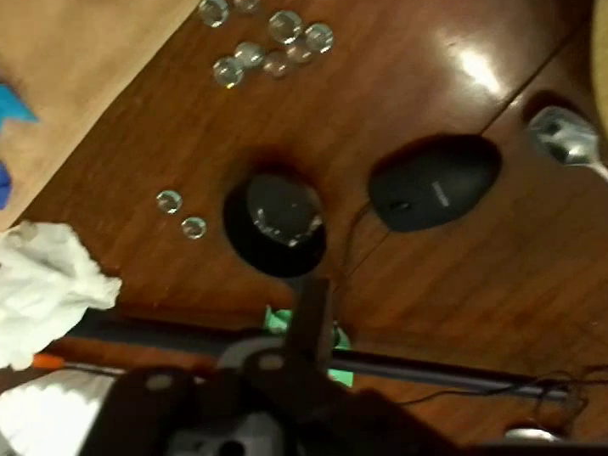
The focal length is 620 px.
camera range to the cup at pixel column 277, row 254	52 cm
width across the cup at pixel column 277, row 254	8 cm
